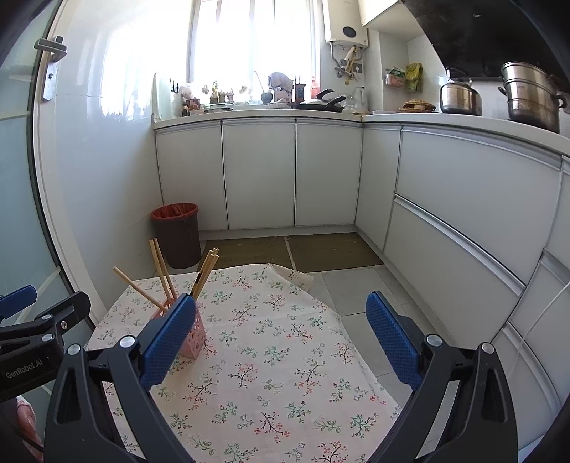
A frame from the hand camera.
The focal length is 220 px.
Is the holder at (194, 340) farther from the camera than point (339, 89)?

No.

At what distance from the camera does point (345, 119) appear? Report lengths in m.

Depth: 1.075 m.

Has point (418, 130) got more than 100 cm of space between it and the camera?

No.

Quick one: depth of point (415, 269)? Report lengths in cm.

Point (415, 269) sits about 78.6 cm away.

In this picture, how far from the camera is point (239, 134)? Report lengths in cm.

Point (239, 134) sits about 107.9 cm away.

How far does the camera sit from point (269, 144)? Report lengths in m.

The camera is 1.122 m from point (269, 144).

